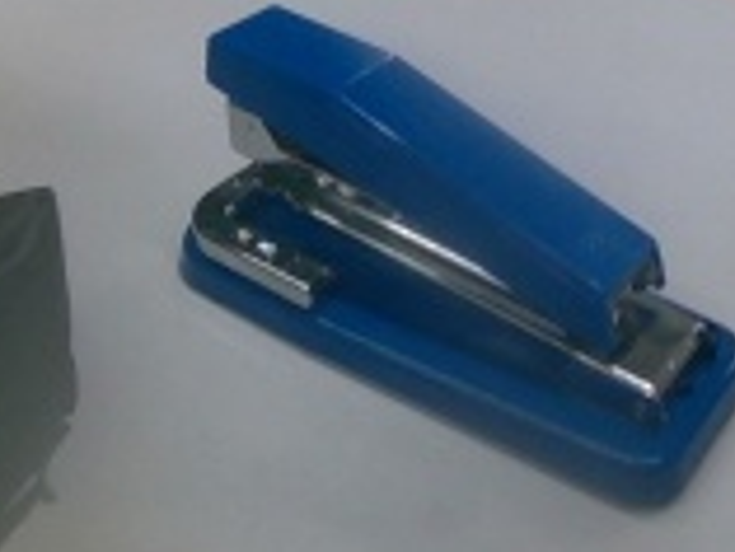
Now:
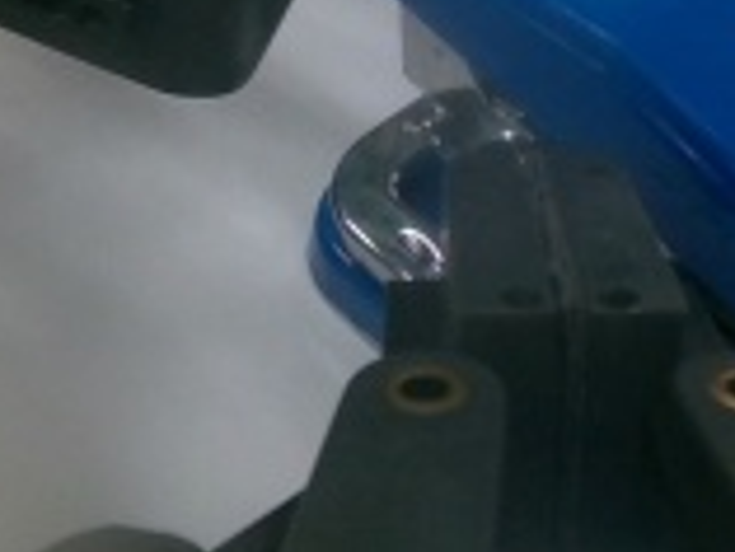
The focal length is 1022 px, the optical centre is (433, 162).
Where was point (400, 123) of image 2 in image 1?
[236, 181]
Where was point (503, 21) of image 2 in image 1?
[279, 91]
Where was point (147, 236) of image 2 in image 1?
[66, 270]
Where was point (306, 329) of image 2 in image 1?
[178, 305]
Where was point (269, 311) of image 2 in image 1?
[152, 299]
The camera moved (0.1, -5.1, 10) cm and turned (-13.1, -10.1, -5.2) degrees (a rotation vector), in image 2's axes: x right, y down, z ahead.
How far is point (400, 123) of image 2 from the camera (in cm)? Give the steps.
In image 1: (236, 181)
Lens distortion: small
Without the rotation = (236, 181) rotated by (13.1, 10.1, 5.2) degrees = (426, -64)
Parallax in y = -64 - 123 = -187 px
Pixels from centre = -64 - 162 = -226 px
Depth = (focal length * move down - pixels from centre * move ahead) / parallax = (1022 * (-5.1) - (-226) * 10) / (-187) = (-5212.2 - (-2260)) / (-187) = -2952.2 / (-187) = 15.8 cm
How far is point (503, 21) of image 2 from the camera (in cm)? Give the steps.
In image 1: (279, 91)
Lens distortion: small
Without the rotation = (279, 91) rotated by (13.1, 10.1, 5.2) degrees = (476, -156)
Parallax in y = -156 - 21 = -177 px
Pixels from centre = -156 - 162 = -318 px
Depth = (focal length * move down - pixels from centre * move ahead) / parallax = (1022 * (-5.1) - (-318) * 10) / (-177) = (-5212.2 - (-3180)) / (-177) = -2032.2 / (-177) = 11.5 cm
